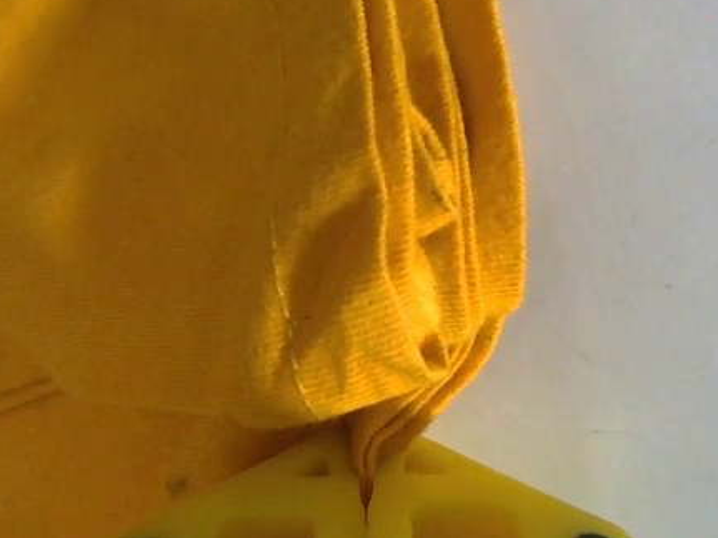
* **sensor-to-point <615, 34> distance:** 7.9 cm
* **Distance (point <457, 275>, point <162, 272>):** 4.0 cm
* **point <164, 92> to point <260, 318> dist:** 3.9 cm
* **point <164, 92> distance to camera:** 9.0 cm
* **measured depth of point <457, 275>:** 7.4 cm
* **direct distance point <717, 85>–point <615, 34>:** 1.3 cm
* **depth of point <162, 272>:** 8.8 cm
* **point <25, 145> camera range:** 10.4 cm
